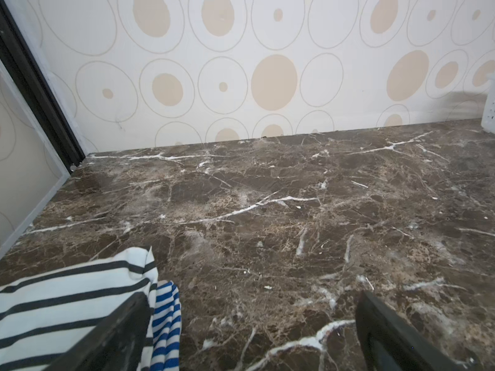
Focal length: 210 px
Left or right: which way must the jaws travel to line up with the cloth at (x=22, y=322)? Left!
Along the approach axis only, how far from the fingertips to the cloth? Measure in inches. The cloth: 1.0 inches.
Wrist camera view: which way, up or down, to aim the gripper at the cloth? Shift down, then it points at the cloth.
